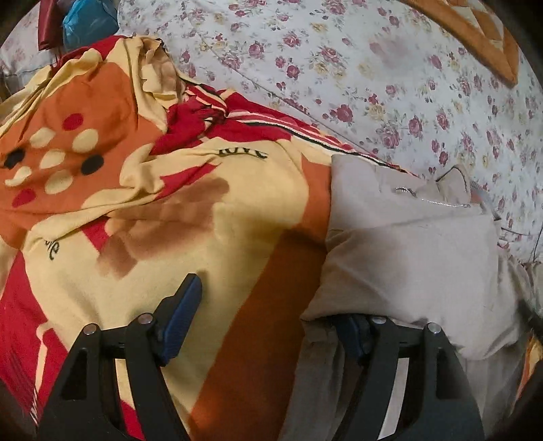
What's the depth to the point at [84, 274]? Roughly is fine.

0.11 m from the camera.

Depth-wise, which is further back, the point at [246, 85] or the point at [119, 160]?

Looks like the point at [246, 85].

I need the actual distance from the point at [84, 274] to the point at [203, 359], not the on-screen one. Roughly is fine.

Looks like 0.11 m.

